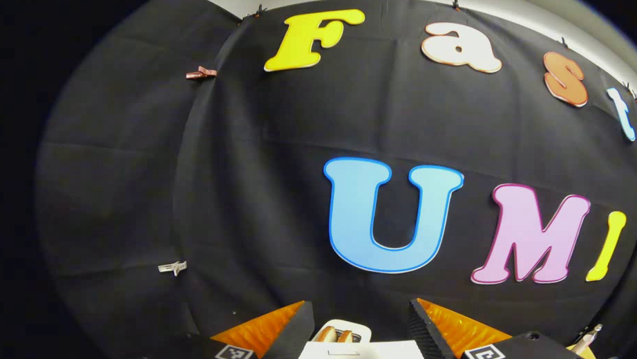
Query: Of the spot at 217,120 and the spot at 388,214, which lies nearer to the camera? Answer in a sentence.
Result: The nearer to the camera, of the spot at 217,120 and the spot at 388,214, is the spot at 388,214.
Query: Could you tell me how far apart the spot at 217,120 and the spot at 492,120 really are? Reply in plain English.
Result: Straight-line distance, the spot at 217,120 to the spot at 492,120: 0.787 m.
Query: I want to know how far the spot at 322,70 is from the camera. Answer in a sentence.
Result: The spot at 322,70 lies at roughly 0.552 m from the camera.
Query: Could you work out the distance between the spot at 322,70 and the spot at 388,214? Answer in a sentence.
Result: Between the spot at 322,70 and the spot at 388,214, the distance is 0.469 m.
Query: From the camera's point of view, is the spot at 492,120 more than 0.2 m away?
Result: yes
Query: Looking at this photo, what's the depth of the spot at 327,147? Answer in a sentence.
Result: The spot at 327,147 lies at roughly 0.536 m from the camera.
